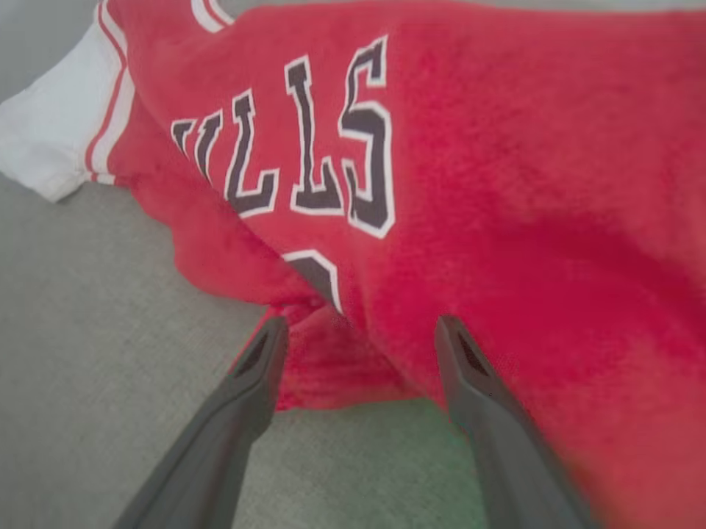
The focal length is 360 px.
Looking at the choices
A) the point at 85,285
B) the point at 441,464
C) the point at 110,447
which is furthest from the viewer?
the point at 85,285

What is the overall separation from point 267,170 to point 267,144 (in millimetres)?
13

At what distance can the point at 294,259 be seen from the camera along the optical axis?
14.7 cm

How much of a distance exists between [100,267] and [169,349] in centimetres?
7.0

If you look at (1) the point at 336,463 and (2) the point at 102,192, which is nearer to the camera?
(1) the point at 336,463

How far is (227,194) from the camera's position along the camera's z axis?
165 mm

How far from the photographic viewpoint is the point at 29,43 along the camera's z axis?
1.051 ft

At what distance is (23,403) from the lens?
182mm

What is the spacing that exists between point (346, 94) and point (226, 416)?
123mm

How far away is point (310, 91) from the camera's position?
0.16 m

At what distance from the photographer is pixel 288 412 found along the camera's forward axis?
0.15 metres

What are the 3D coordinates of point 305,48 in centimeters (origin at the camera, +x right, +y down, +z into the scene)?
(-2.1, -9.6, 16.0)

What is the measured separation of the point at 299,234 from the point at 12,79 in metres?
0.34

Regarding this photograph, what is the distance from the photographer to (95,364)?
0.589 feet

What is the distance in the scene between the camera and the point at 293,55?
0.535ft

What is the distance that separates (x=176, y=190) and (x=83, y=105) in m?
0.14

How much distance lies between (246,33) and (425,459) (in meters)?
0.20

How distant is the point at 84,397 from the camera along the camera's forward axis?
17.4 cm

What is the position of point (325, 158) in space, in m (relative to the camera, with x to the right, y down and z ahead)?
(-0.011, -0.043, 0.147)

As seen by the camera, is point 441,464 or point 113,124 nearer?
point 441,464

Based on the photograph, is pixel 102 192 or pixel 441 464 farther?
pixel 102 192

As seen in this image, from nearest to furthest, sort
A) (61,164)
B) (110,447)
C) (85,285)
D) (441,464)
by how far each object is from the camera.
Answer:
(441,464), (110,447), (85,285), (61,164)

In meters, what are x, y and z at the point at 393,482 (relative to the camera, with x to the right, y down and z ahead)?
(0.015, 0.082, 0.137)
